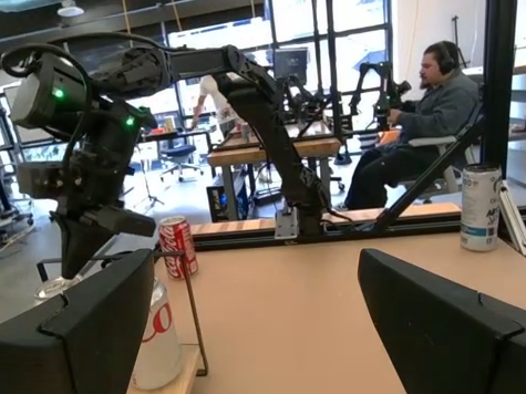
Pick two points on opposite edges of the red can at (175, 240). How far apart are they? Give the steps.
Physical size ≈ 12.0 cm
Opposite edges: (171, 217), (183, 274)
Size in pixels = √((183 − 171)² + (274 − 217)²) = 58 px
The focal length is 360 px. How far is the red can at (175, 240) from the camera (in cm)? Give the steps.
Depth = focal length × physical size / size in pixels = 360 × 12.0 / 58 = 74.5 cm
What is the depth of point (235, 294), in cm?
66.8
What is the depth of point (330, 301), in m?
0.598
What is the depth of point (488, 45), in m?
0.623
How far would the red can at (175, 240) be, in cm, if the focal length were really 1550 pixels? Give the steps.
Depth = focal length × physical size / size in pixels = 1550 × 12.0 / 58 = 320.7 cm
